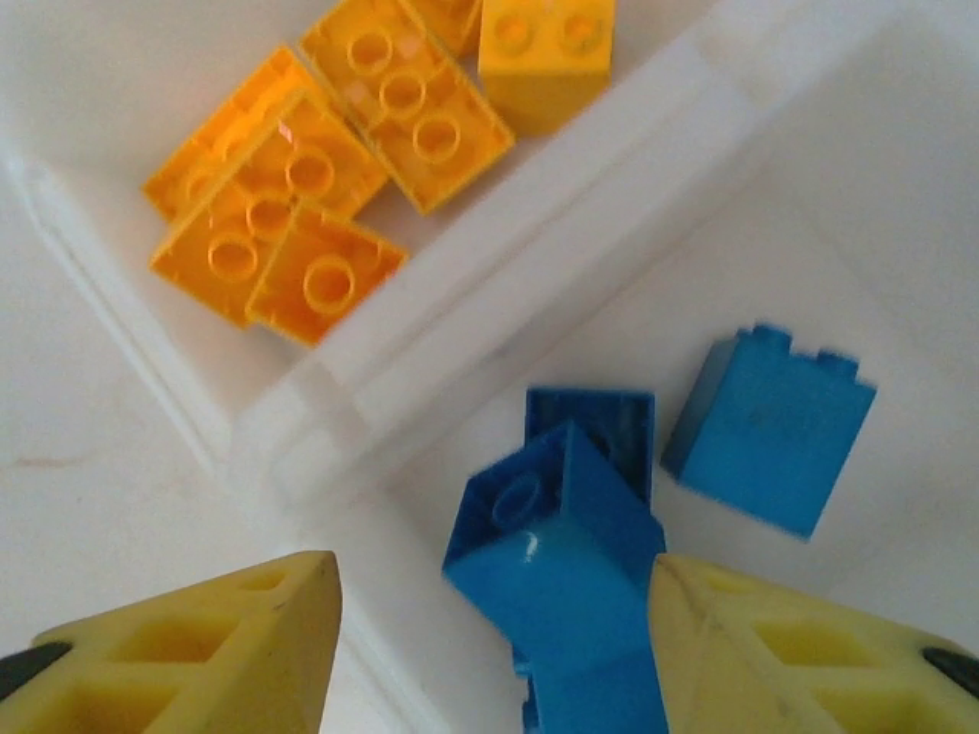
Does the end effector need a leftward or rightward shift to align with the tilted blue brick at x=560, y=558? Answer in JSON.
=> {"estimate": "right"}
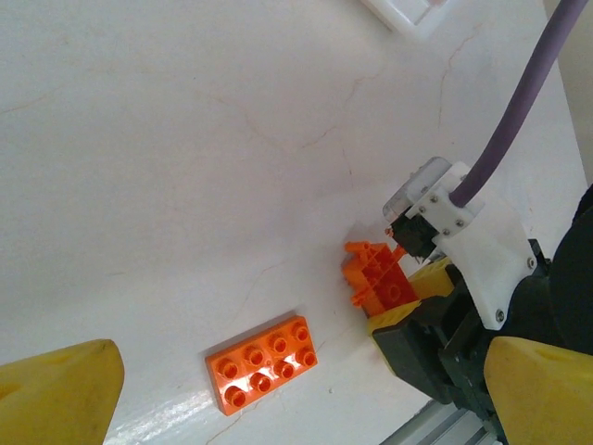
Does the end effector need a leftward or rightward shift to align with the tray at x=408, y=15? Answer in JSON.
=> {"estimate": "right"}
